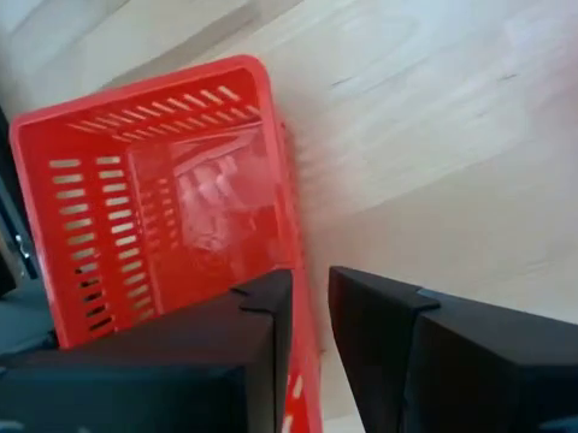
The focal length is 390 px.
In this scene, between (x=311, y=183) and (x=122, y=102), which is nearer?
(x=122, y=102)

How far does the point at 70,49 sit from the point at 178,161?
108mm

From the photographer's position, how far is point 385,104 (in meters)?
0.188

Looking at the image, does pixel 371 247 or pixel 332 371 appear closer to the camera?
pixel 371 247

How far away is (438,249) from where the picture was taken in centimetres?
19.4

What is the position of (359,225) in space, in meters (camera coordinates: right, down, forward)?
(0.036, 0.005, 0.204)

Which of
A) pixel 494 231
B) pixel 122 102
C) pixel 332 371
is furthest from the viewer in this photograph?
pixel 332 371

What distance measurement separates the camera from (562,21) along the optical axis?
0.159 m

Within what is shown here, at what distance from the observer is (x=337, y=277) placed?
9.8 cm

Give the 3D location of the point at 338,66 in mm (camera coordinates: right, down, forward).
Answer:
(24, -73, 191)

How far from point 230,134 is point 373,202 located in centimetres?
8.5

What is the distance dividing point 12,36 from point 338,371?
0.305 m

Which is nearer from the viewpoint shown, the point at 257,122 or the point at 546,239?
the point at 546,239

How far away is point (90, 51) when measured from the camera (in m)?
0.237

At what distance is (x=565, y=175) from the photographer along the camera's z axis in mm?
170

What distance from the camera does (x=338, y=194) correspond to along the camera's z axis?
204 mm

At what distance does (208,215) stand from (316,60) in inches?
4.01

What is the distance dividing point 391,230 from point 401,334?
0.138 m

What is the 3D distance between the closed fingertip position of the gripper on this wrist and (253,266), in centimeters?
11.4

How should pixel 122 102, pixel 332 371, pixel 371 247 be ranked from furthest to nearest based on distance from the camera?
pixel 332 371 → pixel 371 247 → pixel 122 102

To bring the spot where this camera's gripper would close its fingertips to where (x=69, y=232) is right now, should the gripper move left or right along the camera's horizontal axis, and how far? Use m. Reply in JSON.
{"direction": "left", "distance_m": 0.116}

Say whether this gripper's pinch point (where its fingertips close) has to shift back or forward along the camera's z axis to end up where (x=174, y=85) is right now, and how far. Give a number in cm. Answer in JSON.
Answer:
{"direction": "forward", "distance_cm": 4.1}

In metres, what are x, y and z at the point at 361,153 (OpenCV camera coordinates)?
(0.036, -0.031, 0.196)

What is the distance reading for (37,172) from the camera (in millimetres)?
178

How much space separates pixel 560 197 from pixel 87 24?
0.272 meters

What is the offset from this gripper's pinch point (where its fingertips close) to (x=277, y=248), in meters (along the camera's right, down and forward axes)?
(-0.011, -0.003, 0.105)

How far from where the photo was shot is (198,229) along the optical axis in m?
0.227
